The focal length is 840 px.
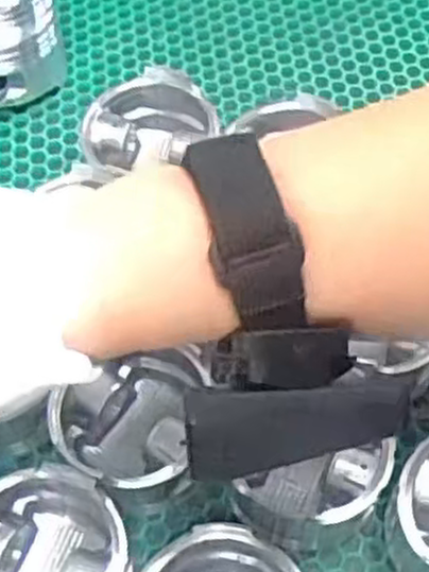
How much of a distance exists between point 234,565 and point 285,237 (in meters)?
0.19

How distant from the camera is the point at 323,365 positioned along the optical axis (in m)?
0.26

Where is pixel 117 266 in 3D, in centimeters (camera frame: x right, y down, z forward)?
(-2.9, -0.5, 25.4)

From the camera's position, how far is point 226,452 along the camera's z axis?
259mm

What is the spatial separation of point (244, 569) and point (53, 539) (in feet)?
0.30

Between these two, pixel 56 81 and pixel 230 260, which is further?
pixel 56 81

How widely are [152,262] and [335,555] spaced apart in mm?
213

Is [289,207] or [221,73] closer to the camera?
[289,207]

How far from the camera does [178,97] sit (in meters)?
0.52

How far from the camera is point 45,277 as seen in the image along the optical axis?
26.0cm

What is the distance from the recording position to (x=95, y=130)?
500 millimetres

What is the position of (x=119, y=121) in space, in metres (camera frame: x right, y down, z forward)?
(-0.055, -0.095, 0.501)

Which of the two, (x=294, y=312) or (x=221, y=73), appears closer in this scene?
(x=294, y=312)

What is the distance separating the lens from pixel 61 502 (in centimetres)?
39.5

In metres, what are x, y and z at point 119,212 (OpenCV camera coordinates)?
(-0.029, -0.022, 0.264)

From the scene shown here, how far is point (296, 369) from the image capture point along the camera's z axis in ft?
0.83

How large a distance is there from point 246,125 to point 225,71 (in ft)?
0.36

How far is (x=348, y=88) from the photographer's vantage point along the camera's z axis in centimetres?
57.4

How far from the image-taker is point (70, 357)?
25.5 cm

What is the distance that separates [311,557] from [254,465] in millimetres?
157

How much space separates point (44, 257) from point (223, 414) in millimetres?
73
